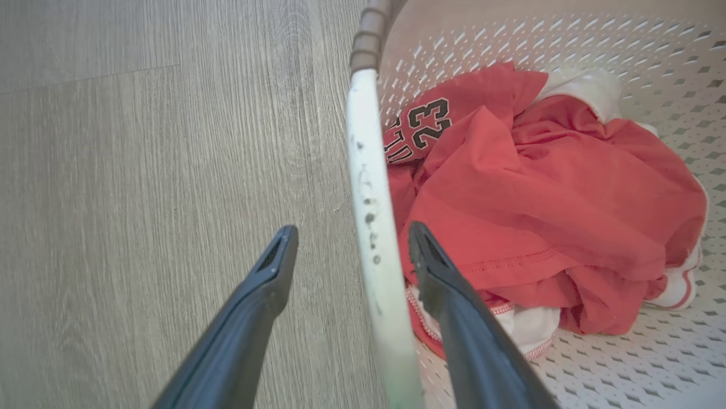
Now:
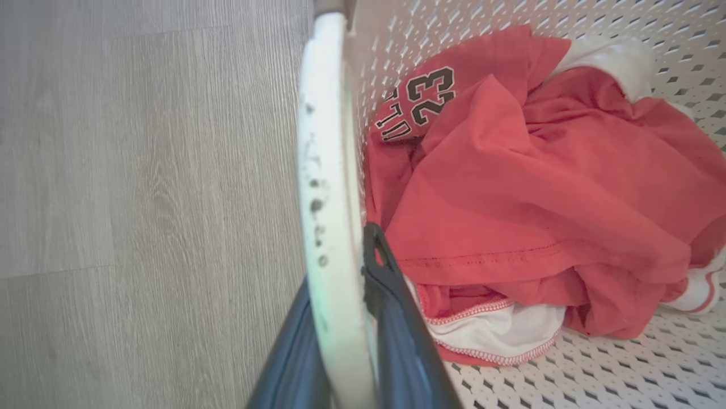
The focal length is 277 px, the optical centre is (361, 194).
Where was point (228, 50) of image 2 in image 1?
[176, 102]
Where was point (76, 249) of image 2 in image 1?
out of view
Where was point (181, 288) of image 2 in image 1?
out of view
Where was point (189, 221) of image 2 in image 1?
[117, 387]
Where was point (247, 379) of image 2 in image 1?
out of view
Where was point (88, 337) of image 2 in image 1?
out of view
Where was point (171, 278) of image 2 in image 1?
out of view
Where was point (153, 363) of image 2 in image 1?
out of view
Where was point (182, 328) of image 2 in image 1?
out of view
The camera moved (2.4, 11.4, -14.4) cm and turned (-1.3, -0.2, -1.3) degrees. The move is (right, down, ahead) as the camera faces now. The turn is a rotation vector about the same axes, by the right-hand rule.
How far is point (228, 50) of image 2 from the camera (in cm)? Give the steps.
In image 1: (176, 102)
Lens distortion: small
Without the rotation = (176, 102) rotated by (1.3, 0.2, 1.3) degrees = (178, 91)
Shift in x = 178 - 228 = -50 px
Pixels from centre = 178 - 361 = -183 px
Depth = (focal length * move right - pixels from centre * move ahead) / shift = (277 * 2.4 - (-183) * (-14.4)) / (-50) = (664.8 - 2635.2) / (-50) = -1970.4 / (-50) = 39.4 cm
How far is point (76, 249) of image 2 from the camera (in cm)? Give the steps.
In image 1: out of view, so can't triangulate
Depth by eye: about 35.2 cm
